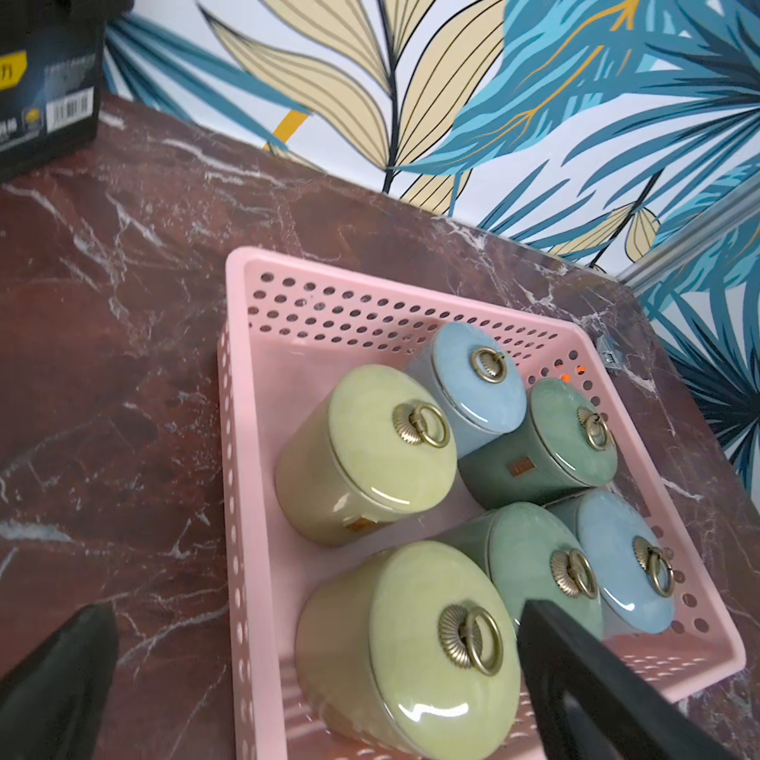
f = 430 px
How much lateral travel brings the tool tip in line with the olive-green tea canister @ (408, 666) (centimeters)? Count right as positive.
+3.6
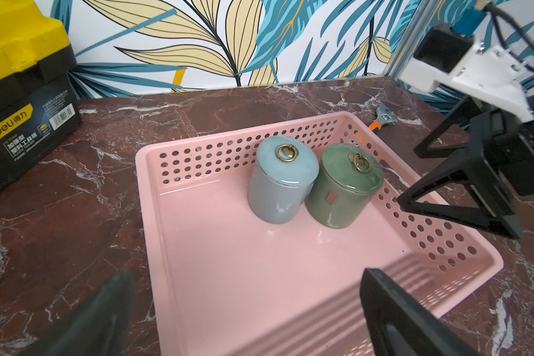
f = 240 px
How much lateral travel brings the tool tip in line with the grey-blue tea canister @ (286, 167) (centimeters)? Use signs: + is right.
+4.7
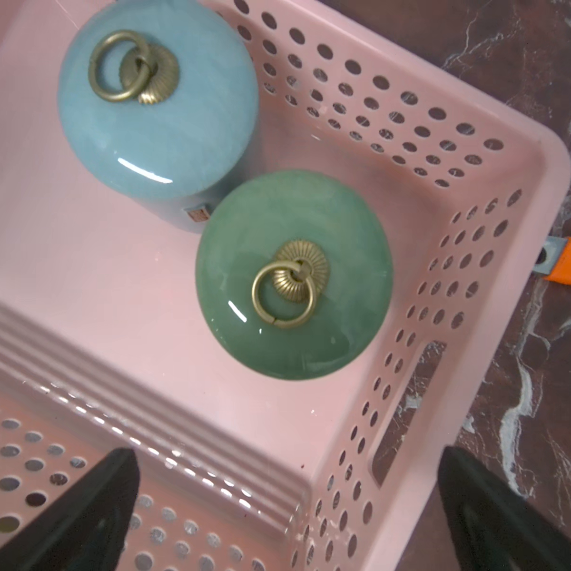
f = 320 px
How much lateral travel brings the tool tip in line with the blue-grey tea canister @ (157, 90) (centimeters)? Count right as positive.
-4.9
